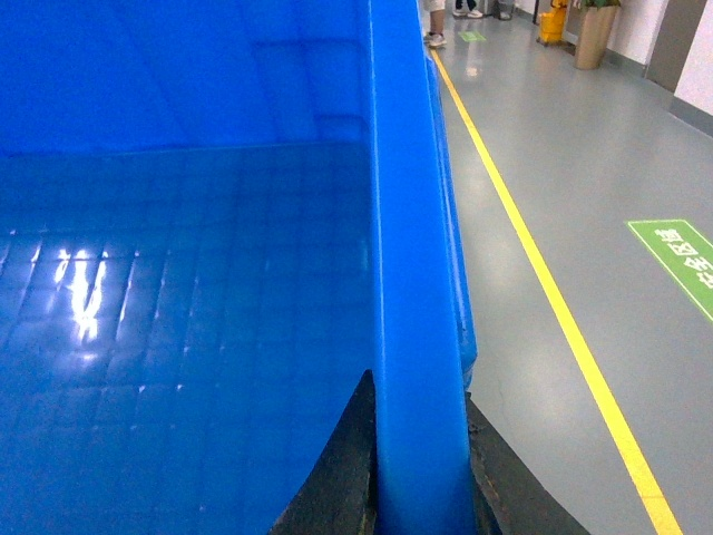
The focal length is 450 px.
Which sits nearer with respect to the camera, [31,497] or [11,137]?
[31,497]

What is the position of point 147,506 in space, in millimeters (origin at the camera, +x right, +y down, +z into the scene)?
(-105, 111, 213)

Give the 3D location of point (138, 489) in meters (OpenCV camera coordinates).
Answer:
(-0.112, 0.105, 0.219)

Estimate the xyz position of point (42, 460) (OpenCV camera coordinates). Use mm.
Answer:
(-167, 95, 229)

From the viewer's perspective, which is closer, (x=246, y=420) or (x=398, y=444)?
(x=398, y=444)

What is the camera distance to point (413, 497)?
72mm

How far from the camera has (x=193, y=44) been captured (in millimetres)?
234

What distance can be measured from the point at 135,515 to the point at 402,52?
231 millimetres

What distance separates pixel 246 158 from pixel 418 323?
0.852 feet

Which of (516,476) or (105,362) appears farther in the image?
(105,362)

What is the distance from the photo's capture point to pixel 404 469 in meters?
0.073

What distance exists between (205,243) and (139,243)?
0.045 m

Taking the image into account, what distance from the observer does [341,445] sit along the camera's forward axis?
74mm

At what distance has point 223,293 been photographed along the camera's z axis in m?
0.268

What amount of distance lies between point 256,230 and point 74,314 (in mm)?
121

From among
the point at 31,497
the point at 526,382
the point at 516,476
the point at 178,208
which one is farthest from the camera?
the point at 526,382

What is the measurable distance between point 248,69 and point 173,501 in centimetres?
23.1

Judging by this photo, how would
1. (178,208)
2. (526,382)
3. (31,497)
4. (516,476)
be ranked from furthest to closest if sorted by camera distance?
(526,382)
(178,208)
(31,497)
(516,476)

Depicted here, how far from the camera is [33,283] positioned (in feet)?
0.922

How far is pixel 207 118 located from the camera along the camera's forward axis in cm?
29.1

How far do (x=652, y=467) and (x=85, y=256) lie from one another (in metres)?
1.427

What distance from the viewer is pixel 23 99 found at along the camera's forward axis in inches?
11.12

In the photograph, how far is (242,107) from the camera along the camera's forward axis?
0.283 metres
